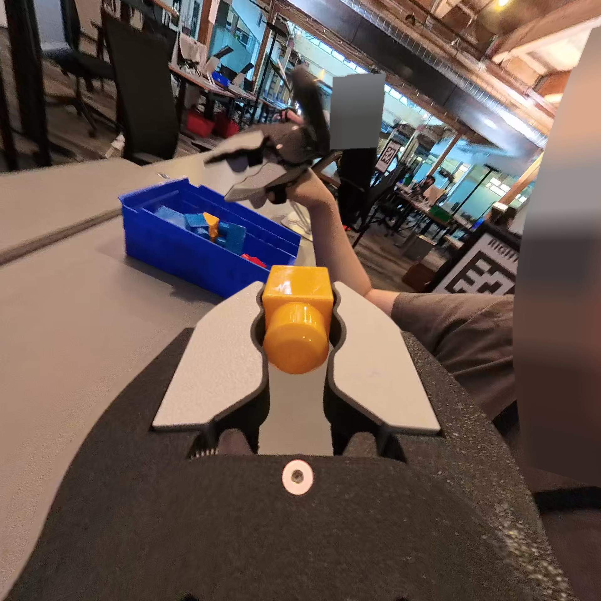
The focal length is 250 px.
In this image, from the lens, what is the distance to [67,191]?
1.603 ft

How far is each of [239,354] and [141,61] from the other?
1542 millimetres

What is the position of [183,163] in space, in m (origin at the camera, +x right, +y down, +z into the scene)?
(-0.451, -0.531, 0.975)

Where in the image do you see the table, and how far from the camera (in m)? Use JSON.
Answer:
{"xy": [65, 325], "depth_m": 0.302}

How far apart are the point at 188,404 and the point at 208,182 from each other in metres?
1.03

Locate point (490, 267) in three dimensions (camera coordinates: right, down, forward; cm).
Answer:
(54.3, -9.4, 72.0)

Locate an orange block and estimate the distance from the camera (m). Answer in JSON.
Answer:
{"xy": [297, 319], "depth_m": 0.097}

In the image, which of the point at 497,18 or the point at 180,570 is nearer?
the point at 180,570

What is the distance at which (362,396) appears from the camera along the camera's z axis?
2.75 inches

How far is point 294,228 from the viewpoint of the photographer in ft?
3.26

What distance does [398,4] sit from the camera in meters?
4.09

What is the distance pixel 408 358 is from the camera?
0.08m

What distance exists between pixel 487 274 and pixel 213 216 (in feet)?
2.48

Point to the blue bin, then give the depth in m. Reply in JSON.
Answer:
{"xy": [195, 260], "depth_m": 0.419}

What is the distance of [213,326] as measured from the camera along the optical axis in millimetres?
95

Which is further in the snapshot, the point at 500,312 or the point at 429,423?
the point at 500,312

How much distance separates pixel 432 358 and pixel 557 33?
5488 millimetres

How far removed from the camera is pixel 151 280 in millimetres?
417

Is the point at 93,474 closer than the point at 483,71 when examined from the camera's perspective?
Yes

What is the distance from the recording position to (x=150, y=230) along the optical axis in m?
0.40
